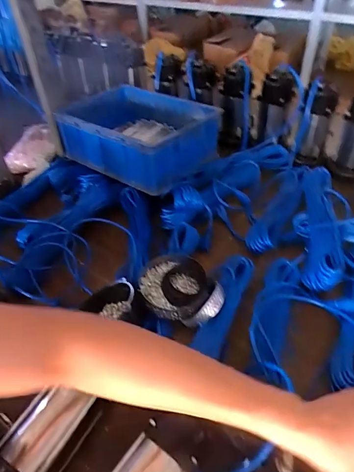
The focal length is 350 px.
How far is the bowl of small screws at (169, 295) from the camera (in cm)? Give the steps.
Opposite edges: (138, 286), (207, 286)
True span ≈ 13.8 cm
Span in pixels = 207 − 138 = 69 px
Distance = focal length × true span ÷ span in pixels = 350 × 13.8 ÷ 69 = 70.0 cm
